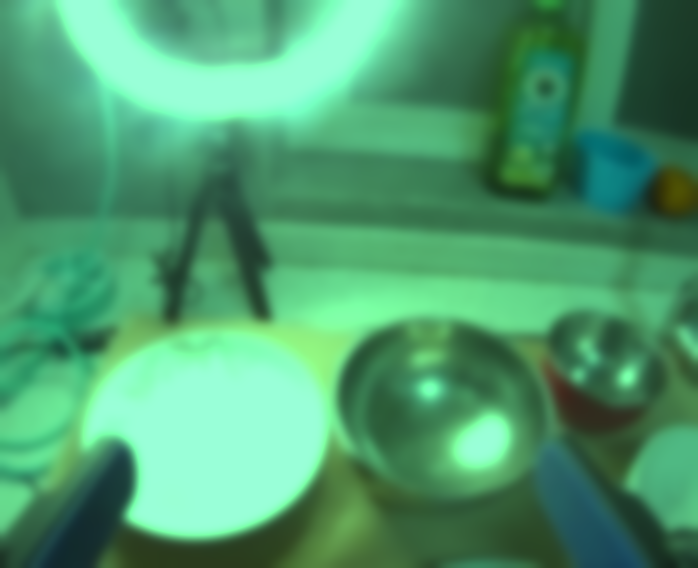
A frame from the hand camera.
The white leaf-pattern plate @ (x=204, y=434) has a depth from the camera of 35.4 cm.
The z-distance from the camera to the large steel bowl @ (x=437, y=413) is 34.3 cm.
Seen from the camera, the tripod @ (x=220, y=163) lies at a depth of 39.8 cm.
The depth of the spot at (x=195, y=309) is 51.0 cm.
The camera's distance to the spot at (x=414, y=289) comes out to 55.1 cm.
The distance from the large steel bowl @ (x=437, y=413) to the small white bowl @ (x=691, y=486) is 20.9 cm.
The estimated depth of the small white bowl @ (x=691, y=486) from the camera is 28.2 cm.
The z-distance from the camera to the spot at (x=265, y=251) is 54.4 cm.
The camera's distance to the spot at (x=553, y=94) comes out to 45.8 cm.
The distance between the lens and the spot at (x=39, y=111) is 47.1 cm.
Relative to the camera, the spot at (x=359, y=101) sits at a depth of 59.6 cm.
